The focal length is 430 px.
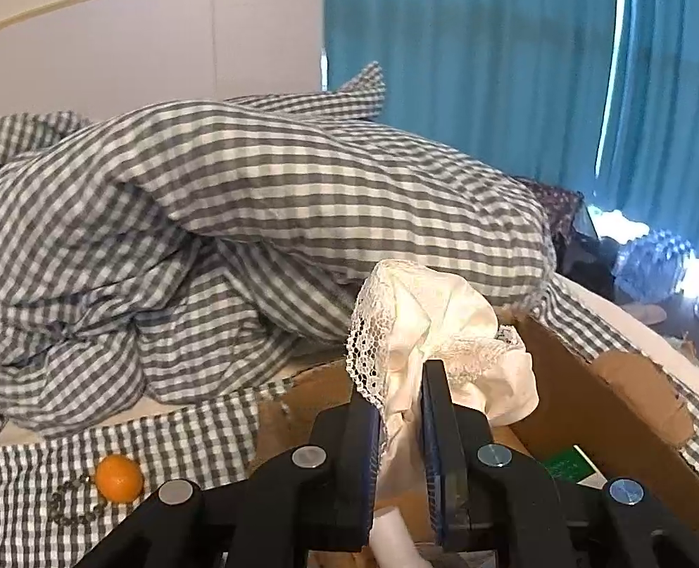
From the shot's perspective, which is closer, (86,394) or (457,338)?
(457,338)

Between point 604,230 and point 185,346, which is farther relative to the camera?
point 604,230

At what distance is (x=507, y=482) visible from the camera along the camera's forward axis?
6.8 cm

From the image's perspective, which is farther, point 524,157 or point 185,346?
point 524,157

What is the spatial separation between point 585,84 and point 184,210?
2071mm

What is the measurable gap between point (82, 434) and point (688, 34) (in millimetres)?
2490

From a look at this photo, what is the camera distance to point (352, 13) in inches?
47.52

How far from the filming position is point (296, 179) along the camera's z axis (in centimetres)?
34.6

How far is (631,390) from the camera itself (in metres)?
0.277

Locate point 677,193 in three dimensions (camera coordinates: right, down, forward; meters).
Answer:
(1.627, -0.443, 1.687)

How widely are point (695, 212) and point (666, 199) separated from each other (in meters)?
0.181

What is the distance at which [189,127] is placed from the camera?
13.75 inches

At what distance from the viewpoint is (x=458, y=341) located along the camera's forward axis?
0.121m

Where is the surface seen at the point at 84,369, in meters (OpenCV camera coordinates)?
(-0.323, 0.105, 0.450)

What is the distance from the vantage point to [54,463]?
1.360ft

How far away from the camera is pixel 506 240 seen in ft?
1.301

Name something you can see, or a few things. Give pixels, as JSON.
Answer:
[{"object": "beaded chain", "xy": [73, 500]}]

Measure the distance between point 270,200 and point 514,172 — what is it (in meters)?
1.812
